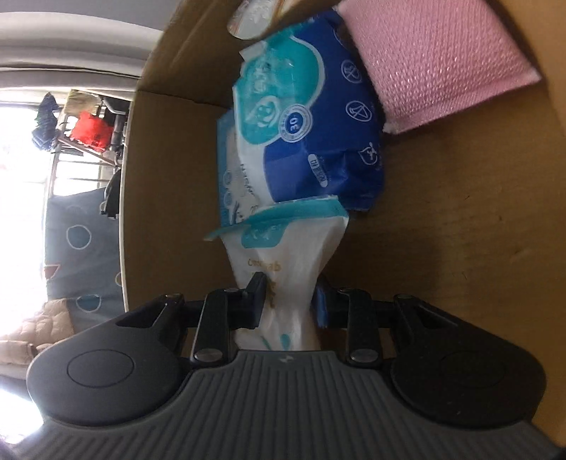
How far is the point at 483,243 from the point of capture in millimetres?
113

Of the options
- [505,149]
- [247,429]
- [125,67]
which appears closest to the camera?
[247,429]

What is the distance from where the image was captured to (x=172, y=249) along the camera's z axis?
182 mm

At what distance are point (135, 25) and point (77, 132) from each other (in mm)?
1076

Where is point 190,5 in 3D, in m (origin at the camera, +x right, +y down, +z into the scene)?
(-0.056, -0.124, 0.105)

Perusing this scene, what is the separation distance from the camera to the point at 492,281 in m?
0.108

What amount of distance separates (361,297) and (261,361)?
0.047 meters

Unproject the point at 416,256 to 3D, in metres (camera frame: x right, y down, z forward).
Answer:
(0.077, 0.021, 0.144)

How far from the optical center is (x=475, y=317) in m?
0.114

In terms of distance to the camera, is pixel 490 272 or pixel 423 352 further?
pixel 490 272

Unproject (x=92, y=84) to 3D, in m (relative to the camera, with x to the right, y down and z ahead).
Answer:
(-0.978, -0.690, 0.905)

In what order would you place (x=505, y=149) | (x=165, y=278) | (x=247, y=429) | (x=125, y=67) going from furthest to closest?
(x=125, y=67) > (x=165, y=278) > (x=505, y=149) > (x=247, y=429)

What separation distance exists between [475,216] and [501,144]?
43mm

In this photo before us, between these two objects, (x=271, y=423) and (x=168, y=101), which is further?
(x=168, y=101)

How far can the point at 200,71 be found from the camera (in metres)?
0.164

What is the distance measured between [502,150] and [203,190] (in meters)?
0.210

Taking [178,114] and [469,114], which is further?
[178,114]

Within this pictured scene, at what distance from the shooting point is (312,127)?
0.372ft

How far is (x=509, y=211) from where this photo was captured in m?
0.101

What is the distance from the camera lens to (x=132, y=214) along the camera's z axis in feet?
0.544

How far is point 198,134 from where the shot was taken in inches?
8.18

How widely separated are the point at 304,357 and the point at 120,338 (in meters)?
0.050

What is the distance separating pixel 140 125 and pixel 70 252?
88.59 inches
